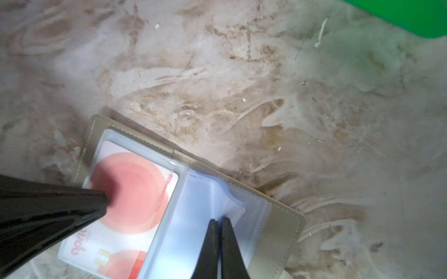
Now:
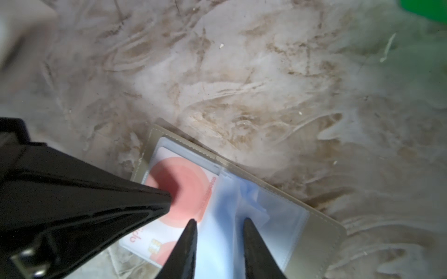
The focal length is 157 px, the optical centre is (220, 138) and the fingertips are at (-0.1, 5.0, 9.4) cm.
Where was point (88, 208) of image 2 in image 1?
out of view
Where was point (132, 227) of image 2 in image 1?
[53, 238]
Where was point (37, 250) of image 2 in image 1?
out of view
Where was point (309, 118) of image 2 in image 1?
[253, 105]
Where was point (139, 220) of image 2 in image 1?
[61, 230]
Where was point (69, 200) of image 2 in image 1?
out of view
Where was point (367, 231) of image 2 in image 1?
[310, 213]
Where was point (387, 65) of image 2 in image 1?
[321, 50]
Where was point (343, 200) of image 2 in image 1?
[289, 185]
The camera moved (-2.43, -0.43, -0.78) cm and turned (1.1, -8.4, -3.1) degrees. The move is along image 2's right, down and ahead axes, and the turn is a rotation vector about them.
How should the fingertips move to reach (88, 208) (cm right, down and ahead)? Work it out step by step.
In image 1: out of view, so can't triangulate
Depth ~ 7.8 cm
Right of the camera ~ -6.6 cm
Down from the camera ~ 3.3 cm
From the fingertips = (right, down, depth) - fingertips = (-6.6, 3.3, 7.8) - (-0.1, 5.0, 9.4) = (-6.5, -1.7, -1.6) cm
Would the fingertips close on that exact spot? no
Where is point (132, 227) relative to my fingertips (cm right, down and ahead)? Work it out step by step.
In image 1: (53, 238)
Lens distortion: small
Without the rotation = (53, 238) rotated by (-1.1, 8.4, 3.1) degrees = (90, 221)
Parallax in x = 90 - 132 = -42 px
Pixels from centre = 90 - 220 = -130 px
Depth = (focal length * move right - pixels from centre * move ahead) / parallax = (157 * (-2.43) - (-130) * (-0.78)) / (-42) = (-381.51 - 101.4) / (-42) = -482.91 / (-42) = 11.5 cm
Right of the camera ~ -6.4 cm
Down from the camera ~ 6.1 cm
From the fingertips = (right, down, depth) - fingertips = (-6.4, 6.1, 11.5) - (-0.1, 5.0, 9.4) = (-6.3, 1.1, 2.1) cm
Would the fingertips close on that exact spot? no
